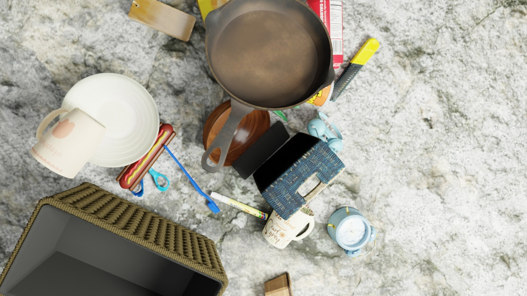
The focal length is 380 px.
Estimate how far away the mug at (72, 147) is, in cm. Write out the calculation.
Opposite edges: (85, 112), (47, 168)
Real size across the view ≈ 11.8 cm
Size in the image = √((85 - 47)² + (168 - 112)²) = 68 px
Distance from the camera = focal length × real size / size in the image = 380 × 11.8 / 68 = 65.9 cm
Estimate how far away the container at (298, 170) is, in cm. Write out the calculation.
Opposite edges: (266, 200), (326, 144)
Real size across the view ≈ 15.9 cm
Size in the image = √((326 - 266)² + (200 - 144)²) = 82 px
Distance from the camera = focal length × real size / size in the image = 380 × 15.9 / 82 = 73.7 cm
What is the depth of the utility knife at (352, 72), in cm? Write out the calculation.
Opposite edges: (377, 40), (329, 100)
Real size across the view ≈ 16.2 cm
Size in the image = √((377 - 329)² + (100 - 40)²) = 77 px
Distance from the camera = focal length × real size / size in the image = 380 × 16.2 / 77 = 79.9 cm
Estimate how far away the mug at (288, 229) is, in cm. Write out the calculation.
Opposite edges: (264, 226), (314, 226)
Real size across the view ≈ 10.7 cm
Size in the image = 314 - 264 = 50 px
Distance from the camera = focal length × real size / size in the image = 380 × 10.7 / 50 = 81.3 cm
